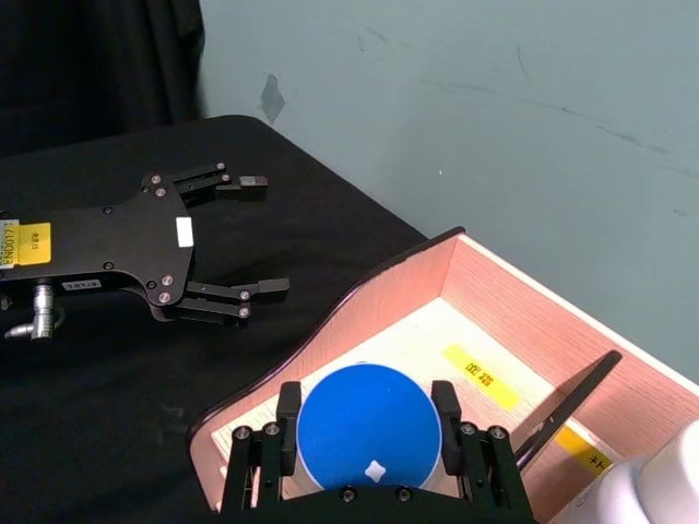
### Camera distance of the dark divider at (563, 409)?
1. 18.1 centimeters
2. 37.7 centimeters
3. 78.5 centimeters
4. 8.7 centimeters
1

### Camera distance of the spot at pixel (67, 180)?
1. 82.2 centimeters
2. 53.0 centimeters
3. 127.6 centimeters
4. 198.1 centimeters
2

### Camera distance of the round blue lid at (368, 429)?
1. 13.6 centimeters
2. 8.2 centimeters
1

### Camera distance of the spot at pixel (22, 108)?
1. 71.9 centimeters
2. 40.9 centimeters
1

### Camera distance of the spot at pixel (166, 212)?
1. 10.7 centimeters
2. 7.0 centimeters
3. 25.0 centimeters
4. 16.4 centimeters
3

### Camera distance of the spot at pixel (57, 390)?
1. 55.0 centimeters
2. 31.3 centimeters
2

